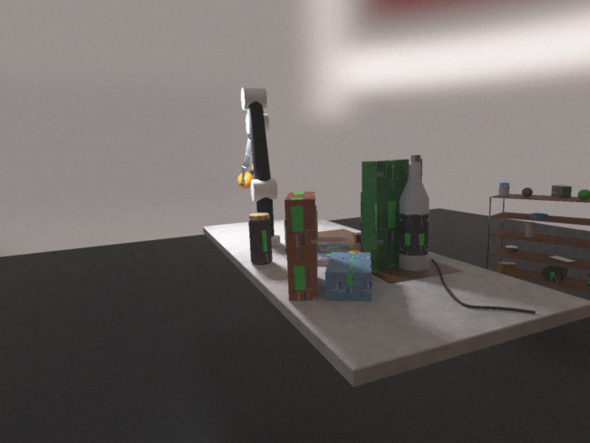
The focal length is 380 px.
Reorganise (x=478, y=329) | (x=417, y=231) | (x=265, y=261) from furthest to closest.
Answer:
1. (x=265, y=261)
2. (x=417, y=231)
3. (x=478, y=329)

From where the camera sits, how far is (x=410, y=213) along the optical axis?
99.6 cm

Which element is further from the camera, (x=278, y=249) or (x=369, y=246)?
(x=278, y=249)

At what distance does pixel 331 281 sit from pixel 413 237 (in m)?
0.304

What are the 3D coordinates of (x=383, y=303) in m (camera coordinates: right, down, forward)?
(0.187, 0.172, 0.809)

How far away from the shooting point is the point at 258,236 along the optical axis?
1.108 m

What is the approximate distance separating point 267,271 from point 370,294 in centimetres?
34.5

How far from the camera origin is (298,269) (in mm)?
827

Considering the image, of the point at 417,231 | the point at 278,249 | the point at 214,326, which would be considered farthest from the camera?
the point at 214,326

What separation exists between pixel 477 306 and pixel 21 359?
7.937 ft

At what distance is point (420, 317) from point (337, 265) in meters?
0.215

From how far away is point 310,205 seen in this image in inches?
31.59

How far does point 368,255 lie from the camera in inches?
37.35

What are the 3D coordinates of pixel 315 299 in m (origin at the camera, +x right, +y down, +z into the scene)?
(0.044, 0.169, 0.837)

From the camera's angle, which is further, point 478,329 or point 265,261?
point 265,261

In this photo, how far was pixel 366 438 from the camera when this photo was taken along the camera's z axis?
1448 mm

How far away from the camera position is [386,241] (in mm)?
1034

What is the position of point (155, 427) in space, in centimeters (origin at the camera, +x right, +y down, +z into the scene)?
(-56.2, 83.4, 155.4)

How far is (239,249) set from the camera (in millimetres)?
1338

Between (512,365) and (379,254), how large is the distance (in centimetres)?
137.5

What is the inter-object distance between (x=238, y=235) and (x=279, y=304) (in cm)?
75.3

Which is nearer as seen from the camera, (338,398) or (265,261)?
(265,261)

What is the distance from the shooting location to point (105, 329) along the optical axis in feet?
8.170
